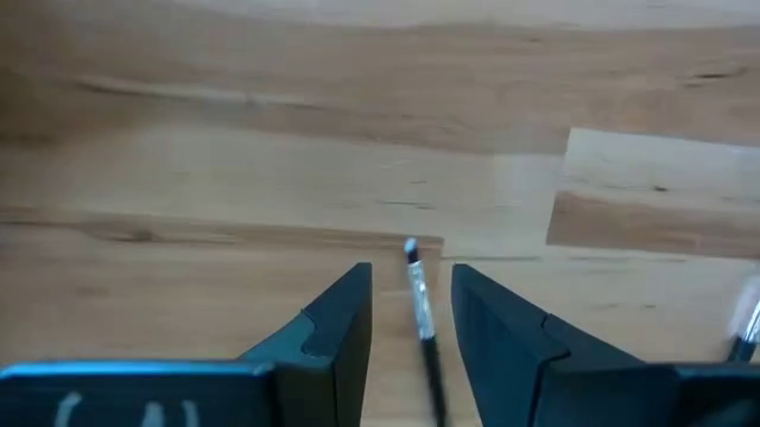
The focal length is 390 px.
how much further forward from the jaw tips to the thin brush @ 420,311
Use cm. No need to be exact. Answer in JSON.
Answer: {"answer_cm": 4}
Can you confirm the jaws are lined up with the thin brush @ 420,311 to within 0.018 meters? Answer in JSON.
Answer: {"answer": false}
